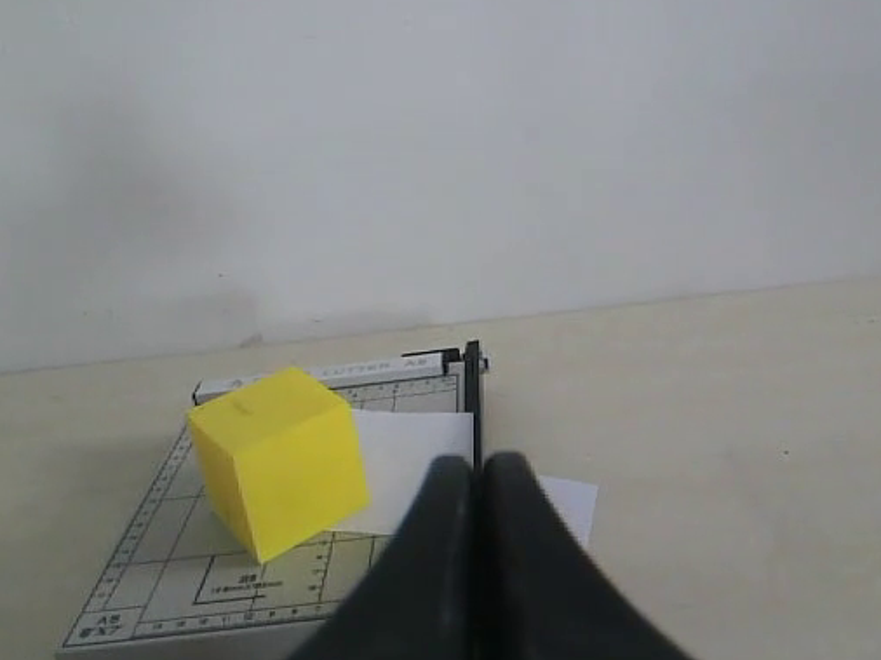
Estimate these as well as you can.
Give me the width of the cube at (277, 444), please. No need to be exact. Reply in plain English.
For the cube at (277, 444), the width is 8 centimetres.
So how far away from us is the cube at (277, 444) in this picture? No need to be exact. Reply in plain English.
The cube at (277, 444) is at a depth of 40 centimetres.
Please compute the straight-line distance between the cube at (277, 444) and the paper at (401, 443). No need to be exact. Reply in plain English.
Straight-line distance, the cube at (277, 444) to the paper at (401, 443): 10 centimetres.
